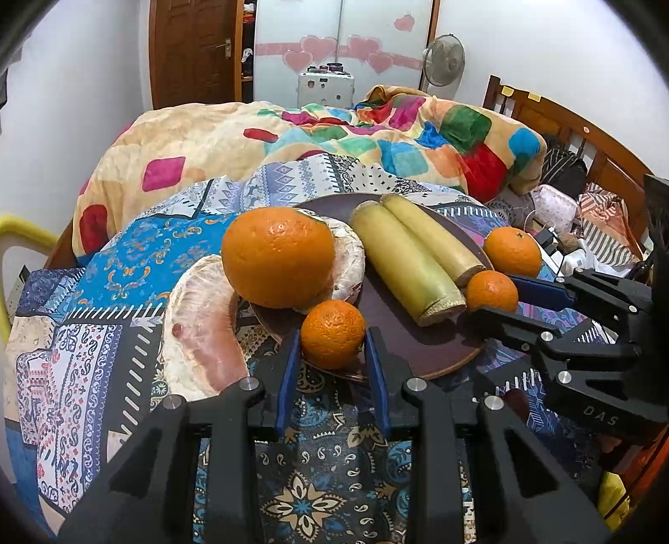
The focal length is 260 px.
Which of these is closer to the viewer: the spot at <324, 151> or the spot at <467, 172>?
the spot at <324, 151>
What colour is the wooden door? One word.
Brown
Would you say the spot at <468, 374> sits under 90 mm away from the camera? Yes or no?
no
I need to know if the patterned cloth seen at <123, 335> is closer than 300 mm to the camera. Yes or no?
yes
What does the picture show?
Black robot grippers reach toward citrus fruit and pale cylindrical stalks on and around a dark plate, set on a bed with colourful patterned covers.
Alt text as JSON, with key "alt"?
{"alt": "Robot grippers reaching toward a plate of fruit on a bed with patterned covers"}
